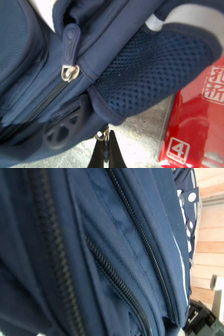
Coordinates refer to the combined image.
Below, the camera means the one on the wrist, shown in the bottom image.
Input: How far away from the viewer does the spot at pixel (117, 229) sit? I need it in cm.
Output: 8.0 centimeters.
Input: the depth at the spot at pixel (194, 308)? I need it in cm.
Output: 25.2 centimeters.
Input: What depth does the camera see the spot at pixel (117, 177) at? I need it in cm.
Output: 7.3 centimeters.
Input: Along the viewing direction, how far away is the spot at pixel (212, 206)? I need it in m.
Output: 0.715 meters.
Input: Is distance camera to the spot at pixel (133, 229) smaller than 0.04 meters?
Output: Nope.
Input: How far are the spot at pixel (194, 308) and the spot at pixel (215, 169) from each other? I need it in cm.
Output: 58.6 centimeters.
